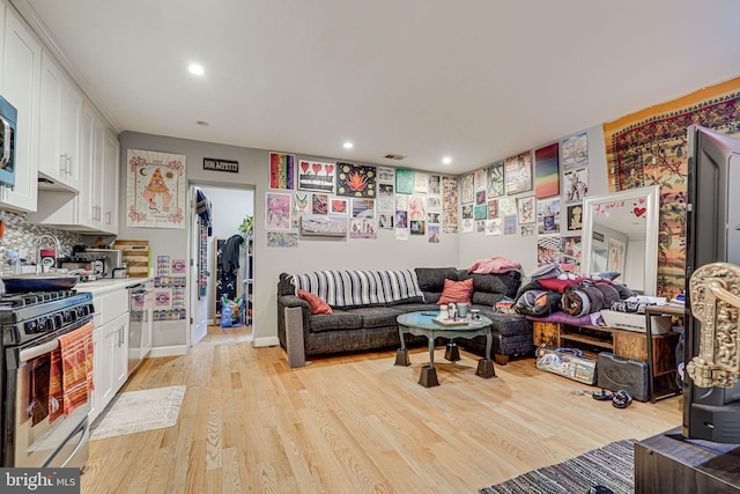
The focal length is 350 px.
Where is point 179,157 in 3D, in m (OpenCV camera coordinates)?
(-2.25, -1.05, 4.15)

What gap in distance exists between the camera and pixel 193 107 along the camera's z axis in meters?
3.27

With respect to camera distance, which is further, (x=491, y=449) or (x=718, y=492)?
(x=491, y=449)

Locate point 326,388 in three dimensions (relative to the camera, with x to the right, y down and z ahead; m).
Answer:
(-0.37, 1.20, 3.00)

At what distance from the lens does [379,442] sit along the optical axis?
2115 mm

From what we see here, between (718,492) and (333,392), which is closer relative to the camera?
(718,492)

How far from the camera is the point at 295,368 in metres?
3.54

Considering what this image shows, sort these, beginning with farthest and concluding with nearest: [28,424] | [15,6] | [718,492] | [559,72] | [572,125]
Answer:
[572,125], [559,72], [15,6], [28,424], [718,492]

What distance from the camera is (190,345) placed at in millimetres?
4324

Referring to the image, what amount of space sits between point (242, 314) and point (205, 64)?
13.9 ft

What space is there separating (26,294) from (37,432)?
63cm

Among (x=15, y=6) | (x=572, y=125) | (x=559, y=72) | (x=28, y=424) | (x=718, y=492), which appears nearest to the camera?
(x=718, y=492)

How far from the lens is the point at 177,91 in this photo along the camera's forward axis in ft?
9.73

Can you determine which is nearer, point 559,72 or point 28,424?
point 28,424

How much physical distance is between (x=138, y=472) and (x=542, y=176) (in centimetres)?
465

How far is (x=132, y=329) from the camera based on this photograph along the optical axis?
122 inches

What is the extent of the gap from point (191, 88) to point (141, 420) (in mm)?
2549

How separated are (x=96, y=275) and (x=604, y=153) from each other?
17.5 feet

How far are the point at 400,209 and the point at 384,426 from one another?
352cm

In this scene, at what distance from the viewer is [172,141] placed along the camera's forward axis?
13.6ft

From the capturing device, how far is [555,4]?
1963 mm

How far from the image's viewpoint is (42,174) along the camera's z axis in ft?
7.56

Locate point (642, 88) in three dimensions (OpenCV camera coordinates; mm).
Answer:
(2260, -1315, 2914)
